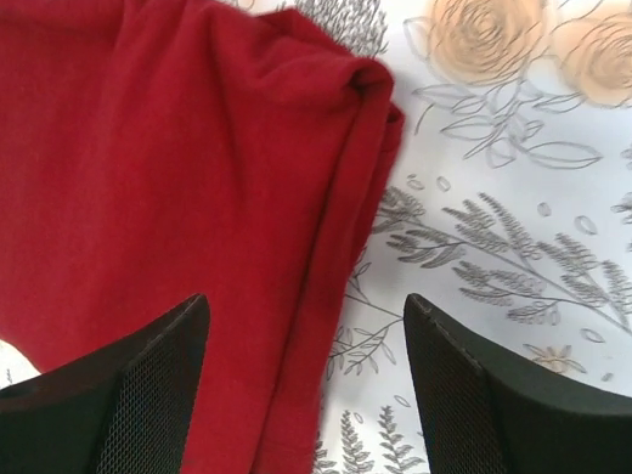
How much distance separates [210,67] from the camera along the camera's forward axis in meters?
0.17

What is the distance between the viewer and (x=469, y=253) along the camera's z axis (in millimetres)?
173

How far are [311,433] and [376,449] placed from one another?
0.03m

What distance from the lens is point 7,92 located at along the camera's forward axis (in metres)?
0.26

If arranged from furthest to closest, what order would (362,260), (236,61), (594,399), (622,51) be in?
(362,260), (236,61), (622,51), (594,399)

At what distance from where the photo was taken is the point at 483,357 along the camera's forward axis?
93 mm

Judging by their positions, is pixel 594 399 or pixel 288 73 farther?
pixel 288 73

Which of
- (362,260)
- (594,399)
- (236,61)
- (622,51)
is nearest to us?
(594,399)

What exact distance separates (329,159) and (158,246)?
0.09 meters

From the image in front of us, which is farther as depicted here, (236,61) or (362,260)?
(362,260)

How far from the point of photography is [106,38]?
203mm

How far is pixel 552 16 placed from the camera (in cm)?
15.0

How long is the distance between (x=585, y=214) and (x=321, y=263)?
0.09m

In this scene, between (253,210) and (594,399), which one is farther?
(253,210)

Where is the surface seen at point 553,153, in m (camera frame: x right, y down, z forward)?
(0.077, -0.027, 0.156)

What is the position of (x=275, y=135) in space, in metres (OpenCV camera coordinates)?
(-0.015, -0.036, 0.172)

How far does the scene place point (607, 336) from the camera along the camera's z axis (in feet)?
0.51

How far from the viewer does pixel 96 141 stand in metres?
0.22

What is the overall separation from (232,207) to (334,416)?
103 mm

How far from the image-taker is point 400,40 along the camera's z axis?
0.567 feet

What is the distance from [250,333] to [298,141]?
0.268ft

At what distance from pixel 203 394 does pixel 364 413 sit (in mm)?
73

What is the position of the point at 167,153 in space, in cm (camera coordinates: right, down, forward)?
(-5.9, -3.3, 18.9)
